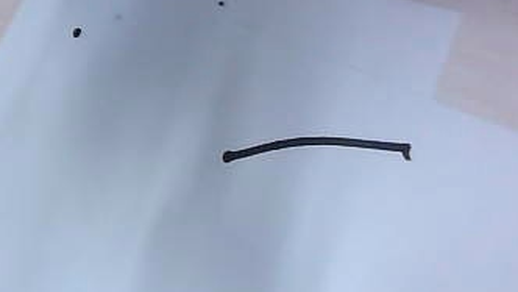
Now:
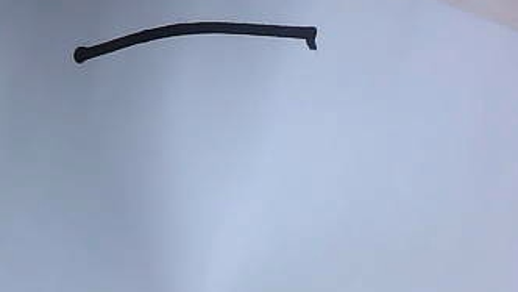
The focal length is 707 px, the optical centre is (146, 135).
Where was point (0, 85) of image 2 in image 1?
[167, 176]
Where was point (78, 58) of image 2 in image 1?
[226, 159]
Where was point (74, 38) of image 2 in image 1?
[222, 145]
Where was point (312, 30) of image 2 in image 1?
[407, 145]
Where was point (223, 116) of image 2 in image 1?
[337, 206]
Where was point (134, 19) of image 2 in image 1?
[269, 133]
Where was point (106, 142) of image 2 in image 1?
[245, 222]
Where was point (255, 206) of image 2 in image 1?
[361, 276]
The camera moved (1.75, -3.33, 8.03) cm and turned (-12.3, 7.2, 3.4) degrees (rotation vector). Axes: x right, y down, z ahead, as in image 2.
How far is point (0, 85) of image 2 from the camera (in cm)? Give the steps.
In image 1: (167, 176)
Lens distortion: small
With the camera's turn undone = (167, 176) rotated by (12.3, -7.2, -3.4) degrees = (75, 24)
Shift in x = 75 - 0 = 75 px
Pixels from centre = 75 - 146 = -71 px
Depth = (focal length × move right - pixels from centre × move ahead) / shift = (707 × 1.75 - (-71) × 8.03) / 75 = (1237.25 - (-570.13)) / 75 = 1807.38 / 75 = 24.1 cm
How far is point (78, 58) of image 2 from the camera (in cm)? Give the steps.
In image 1: (226, 159)
Lens distortion: small
With the camera's turn undone = (226, 159) rotated by (12.3, -7.2, -3.4) degrees = (134, 4)
Shift in x = 134 - 78 = 56 px
Pixels from centre = 134 - 146 = -12 px
Depth = (focal length × move right - pixels from centre × move ahead) / shift = (707 × 1.75 - (-12) × 8.03) / 56 = (1237.25 - (-96.36)) / 56 = 1333.61 / 56 = 23.8 cm
